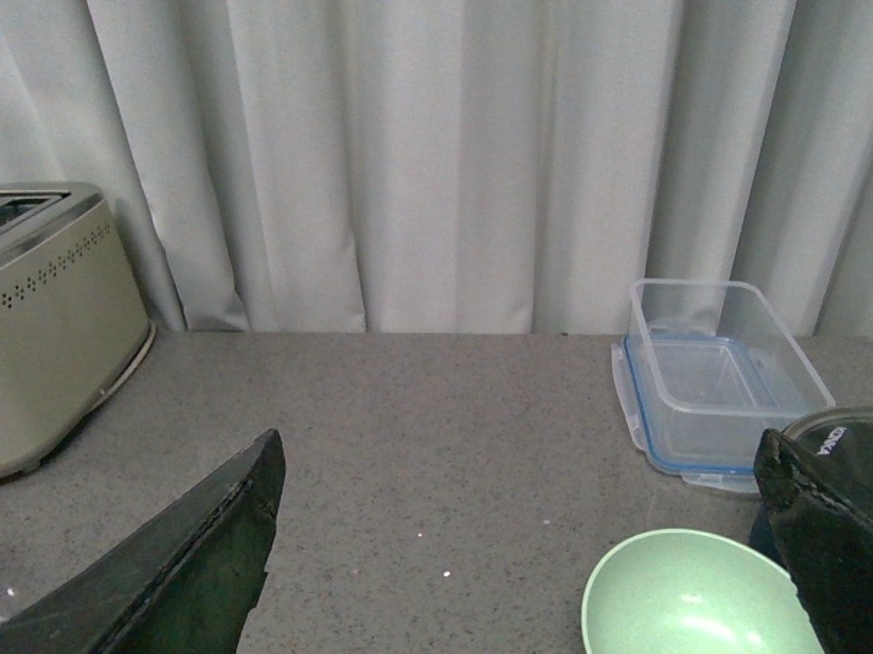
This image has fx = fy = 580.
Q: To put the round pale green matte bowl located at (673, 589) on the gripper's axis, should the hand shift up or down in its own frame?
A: down
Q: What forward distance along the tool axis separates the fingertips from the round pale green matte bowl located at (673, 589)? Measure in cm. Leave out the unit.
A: 14.7
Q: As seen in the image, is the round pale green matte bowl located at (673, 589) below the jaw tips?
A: yes
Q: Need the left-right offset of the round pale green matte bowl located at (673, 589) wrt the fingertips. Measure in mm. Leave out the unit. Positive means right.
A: 124
